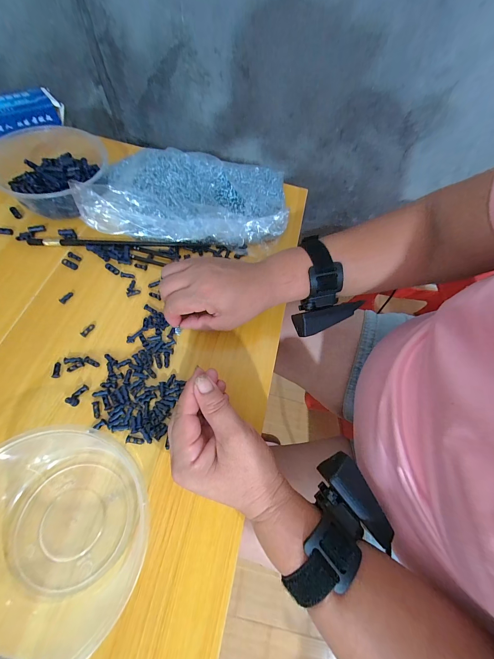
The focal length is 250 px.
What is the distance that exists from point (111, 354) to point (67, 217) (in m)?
0.215

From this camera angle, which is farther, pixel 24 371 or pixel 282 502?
pixel 24 371

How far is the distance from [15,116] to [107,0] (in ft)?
1.291

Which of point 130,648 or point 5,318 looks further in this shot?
point 5,318

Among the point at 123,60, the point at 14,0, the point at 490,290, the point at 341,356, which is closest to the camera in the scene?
the point at 490,290

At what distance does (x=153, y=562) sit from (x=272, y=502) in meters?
0.118

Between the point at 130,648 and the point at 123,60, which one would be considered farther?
the point at 123,60

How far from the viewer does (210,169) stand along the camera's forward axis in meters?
0.391

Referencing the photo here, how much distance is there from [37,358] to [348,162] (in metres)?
0.835

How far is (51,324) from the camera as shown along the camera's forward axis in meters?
0.291

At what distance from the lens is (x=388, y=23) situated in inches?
19.81

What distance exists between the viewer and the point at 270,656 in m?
0.542

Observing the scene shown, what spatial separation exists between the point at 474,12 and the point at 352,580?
884 mm

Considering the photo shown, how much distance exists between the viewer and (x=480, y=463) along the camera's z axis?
0.154m

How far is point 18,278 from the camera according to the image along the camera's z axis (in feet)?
1.028

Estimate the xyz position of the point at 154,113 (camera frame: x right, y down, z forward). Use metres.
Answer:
(-0.261, -0.608, 0.716)

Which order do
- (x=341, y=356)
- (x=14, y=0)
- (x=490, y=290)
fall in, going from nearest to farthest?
(x=490, y=290) → (x=341, y=356) → (x=14, y=0)

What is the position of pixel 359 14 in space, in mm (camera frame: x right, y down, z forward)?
(217, -606, 490)

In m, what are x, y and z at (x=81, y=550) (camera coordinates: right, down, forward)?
(-0.138, 0.183, 0.212)

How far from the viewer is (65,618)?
192mm

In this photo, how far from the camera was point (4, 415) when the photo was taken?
0.805ft

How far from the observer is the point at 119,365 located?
0.277 meters

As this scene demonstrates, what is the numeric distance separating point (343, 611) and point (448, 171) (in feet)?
3.104
